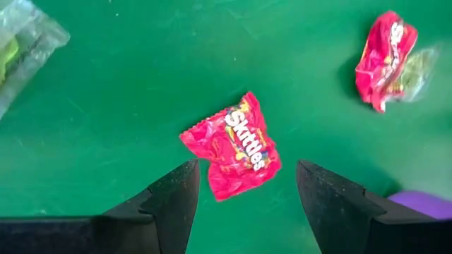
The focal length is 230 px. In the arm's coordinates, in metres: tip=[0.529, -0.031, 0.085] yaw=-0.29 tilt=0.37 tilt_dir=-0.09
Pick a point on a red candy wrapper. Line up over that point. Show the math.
Red candy wrapper: pixel (228, 140)
Going straight down, the gripper lands at: (208, 130)
Gap right in the image ≈ 0.015 m
Gap up in the image ≈ -0.008 m
Image right, in the arm's axes = (cos(yaw), sin(yaw)) = (cos(-0.29), sin(-0.29)) = (0.958, -0.286)
Image up, in the arm's axes = (-sin(yaw), cos(yaw)) = (0.286, 0.958)
Move = gap right × image right + gap up × image up = 0.015 × (0.958, -0.286) + (-0.008) × (0.286, 0.958) = (0.012, -0.012) m
Target = tip + move = (0.529, -0.031) + (0.012, -0.012) = (0.541, -0.043) m
Distance to move = √(0.012² + (-0.012)²) = 0.017 m
Lined up before the move (within 0.02 m)? 0.017 < 0.02, so yes
